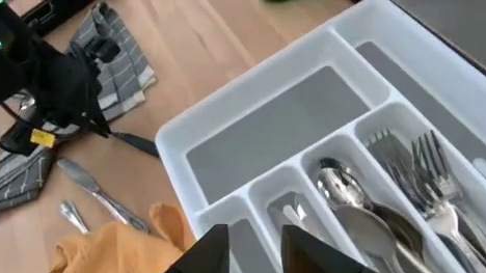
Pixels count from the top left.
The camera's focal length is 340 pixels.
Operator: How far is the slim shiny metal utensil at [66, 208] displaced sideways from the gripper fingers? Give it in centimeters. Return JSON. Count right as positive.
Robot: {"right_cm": -23.1}
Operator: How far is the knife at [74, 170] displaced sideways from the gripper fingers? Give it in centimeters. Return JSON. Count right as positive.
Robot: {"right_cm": -23.1}
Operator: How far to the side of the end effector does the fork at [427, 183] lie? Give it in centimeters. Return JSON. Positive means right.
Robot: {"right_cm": 17.3}
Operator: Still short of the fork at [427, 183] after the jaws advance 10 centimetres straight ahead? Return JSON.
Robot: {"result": true}
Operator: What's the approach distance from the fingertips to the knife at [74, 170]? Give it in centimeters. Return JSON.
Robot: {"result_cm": 37.3}
